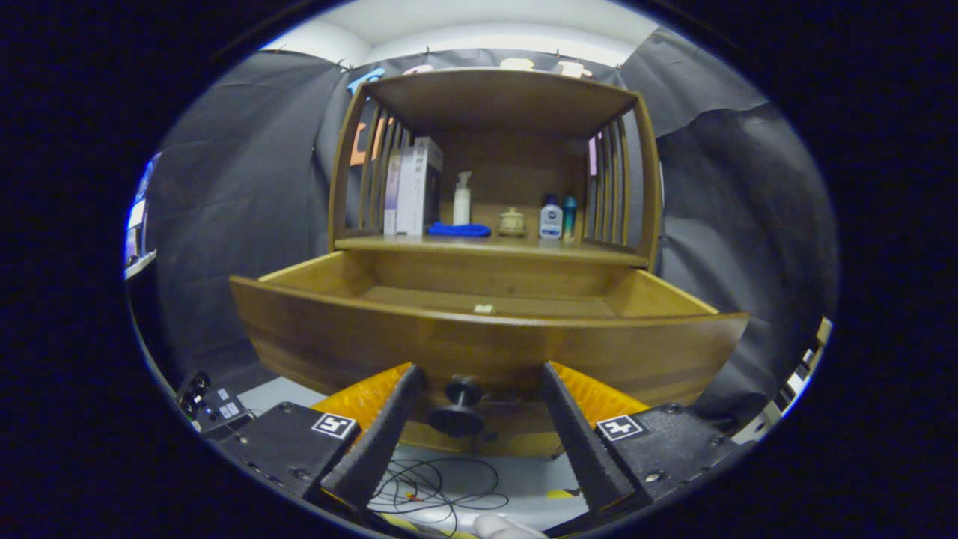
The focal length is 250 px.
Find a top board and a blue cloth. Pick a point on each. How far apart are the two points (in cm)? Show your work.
Top board: pixel (501, 101), depth ≈ 42.3 cm
Blue cloth: pixel (459, 229), depth ≈ 56.5 cm
Gap across the image ≈ 35.5 cm
Depth gap = 56.5 - 42.3 = 14.2 cm
Distance = sqrt(gap across the image^2 + depth gap^2) = sqrt(35.5^2 + 14.2^2) = 38.2 cm
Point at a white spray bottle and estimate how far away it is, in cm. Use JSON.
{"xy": [462, 198], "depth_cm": 64.1}
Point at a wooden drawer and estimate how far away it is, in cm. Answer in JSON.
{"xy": [486, 340], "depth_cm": 15.0}
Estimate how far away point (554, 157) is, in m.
0.64
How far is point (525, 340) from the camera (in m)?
0.15
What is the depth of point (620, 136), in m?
0.39
